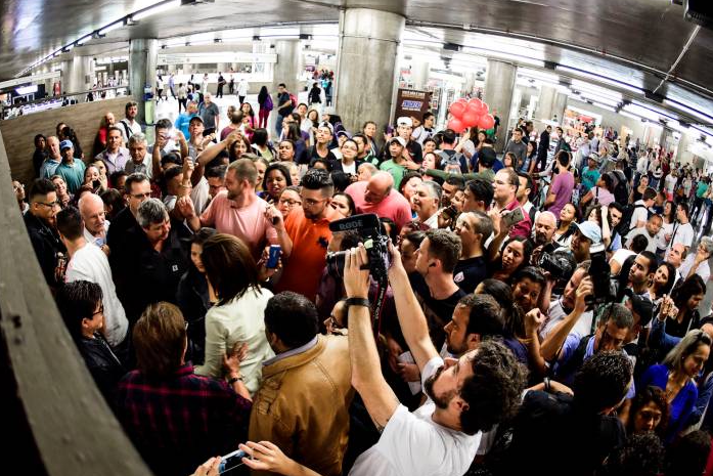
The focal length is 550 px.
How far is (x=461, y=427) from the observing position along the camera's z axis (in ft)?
6.21

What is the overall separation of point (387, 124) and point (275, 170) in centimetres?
594

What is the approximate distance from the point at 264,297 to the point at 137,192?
1876 millimetres

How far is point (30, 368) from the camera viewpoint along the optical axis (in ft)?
1.27

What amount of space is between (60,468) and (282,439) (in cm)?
184

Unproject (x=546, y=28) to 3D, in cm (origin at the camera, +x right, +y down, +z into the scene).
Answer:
(292, -323, 865)

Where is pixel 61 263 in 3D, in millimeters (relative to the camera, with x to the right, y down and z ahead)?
(-2004, 174, 3627)

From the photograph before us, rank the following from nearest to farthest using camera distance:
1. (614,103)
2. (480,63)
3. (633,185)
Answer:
1. (633,185)
2. (614,103)
3. (480,63)

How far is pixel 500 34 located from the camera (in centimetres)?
1018

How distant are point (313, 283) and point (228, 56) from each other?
25212mm

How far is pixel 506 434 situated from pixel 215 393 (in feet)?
4.43

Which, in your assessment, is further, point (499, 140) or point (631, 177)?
point (499, 140)

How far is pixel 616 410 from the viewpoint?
10.5 feet

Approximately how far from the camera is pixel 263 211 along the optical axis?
423 centimetres

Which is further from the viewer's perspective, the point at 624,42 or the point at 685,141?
the point at 685,141

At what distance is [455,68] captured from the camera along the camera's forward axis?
2886cm

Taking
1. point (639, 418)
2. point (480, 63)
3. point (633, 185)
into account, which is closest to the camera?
point (639, 418)

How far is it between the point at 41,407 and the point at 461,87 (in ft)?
104

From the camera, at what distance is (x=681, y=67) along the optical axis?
7.79 meters

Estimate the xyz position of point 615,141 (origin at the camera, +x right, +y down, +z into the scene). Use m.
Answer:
(11.80, -4.38, 25.64)

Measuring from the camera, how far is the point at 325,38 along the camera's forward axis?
63.8 ft

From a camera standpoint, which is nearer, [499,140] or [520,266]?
[520,266]

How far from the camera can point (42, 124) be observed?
9750 mm
